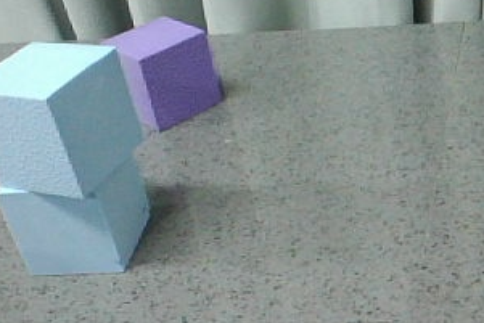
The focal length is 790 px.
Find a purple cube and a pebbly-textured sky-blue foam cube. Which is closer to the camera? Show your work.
Purple cube: pixel (164, 55), depth ≈ 57.8 cm
Pebbly-textured sky-blue foam cube: pixel (53, 119), depth ≈ 39.1 cm
Compare the depths: 39.1 < 57.8
Closer: pebbly-textured sky-blue foam cube
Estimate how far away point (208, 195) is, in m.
0.52
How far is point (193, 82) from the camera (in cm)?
60.3
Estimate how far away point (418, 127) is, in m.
0.55
